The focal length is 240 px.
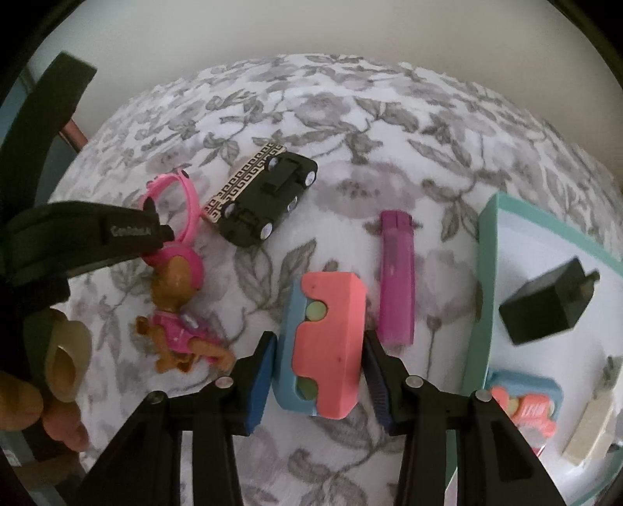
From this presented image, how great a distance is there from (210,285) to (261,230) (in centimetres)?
5.4

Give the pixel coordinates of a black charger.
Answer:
(545, 308)

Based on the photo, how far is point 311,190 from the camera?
164 millimetres

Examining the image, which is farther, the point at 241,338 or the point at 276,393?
the point at 241,338

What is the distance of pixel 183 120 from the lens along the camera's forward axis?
0.245m

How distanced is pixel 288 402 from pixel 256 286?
7.3cm

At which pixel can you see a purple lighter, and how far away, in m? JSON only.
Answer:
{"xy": [397, 273], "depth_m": 0.127}

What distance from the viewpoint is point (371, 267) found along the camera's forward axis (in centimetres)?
14.0

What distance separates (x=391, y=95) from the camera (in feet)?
0.658

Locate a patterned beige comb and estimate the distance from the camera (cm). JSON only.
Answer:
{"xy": [241, 183], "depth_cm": 15.7}

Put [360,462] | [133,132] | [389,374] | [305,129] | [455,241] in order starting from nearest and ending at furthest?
[389,374] < [360,462] < [455,241] < [305,129] < [133,132]

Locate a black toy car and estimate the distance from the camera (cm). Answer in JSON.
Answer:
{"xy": [269, 199], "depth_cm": 13.9}

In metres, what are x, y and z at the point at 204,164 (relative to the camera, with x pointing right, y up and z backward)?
(-0.106, 0.105, -0.194)

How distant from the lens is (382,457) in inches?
3.96

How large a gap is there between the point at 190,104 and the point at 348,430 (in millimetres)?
434

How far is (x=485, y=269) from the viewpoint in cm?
11.3

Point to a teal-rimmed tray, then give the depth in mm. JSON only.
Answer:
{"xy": [483, 273], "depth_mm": 116}

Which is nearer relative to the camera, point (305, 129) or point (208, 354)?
point (208, 354)

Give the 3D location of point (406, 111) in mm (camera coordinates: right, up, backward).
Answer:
(88, 158, -181)

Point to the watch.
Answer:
(183, 202)

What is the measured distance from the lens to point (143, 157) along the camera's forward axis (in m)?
0.228

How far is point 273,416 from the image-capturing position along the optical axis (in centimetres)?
11.6

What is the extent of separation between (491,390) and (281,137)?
240 mm
